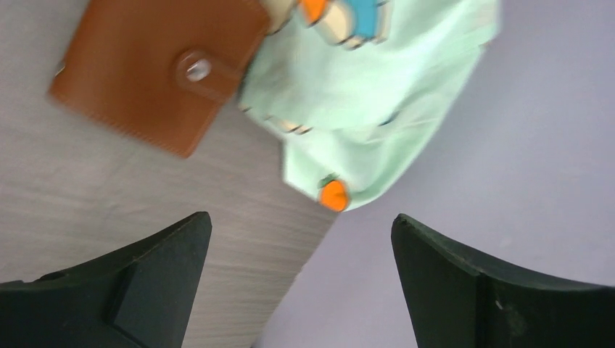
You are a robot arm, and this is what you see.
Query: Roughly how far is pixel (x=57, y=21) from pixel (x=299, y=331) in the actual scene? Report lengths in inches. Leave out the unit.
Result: 14.0
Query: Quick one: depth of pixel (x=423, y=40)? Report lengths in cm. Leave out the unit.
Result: 18.5
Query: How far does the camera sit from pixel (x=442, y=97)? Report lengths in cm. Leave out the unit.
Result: 27.3
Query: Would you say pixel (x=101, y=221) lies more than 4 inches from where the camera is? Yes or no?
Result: Yes.
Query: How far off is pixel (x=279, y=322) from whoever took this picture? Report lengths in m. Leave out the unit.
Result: 0.380
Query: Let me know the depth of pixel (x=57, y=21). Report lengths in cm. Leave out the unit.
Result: 15.0
